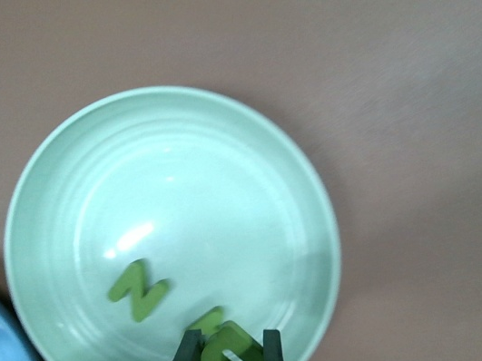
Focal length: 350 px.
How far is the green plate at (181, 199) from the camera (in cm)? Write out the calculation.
Real span ≈ 19.6 cm
Opposite edges: (5, 257), (333, 209)
Span in pixels = √((333 - 5)² + (257 - 209)²) = 331 px
Distance from the camera = focal length × real span / span in pixels = 350 × 19.6 / 331 = 20.7 cm
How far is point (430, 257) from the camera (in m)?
0.218
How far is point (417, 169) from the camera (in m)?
0.214
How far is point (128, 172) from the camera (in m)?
0.221
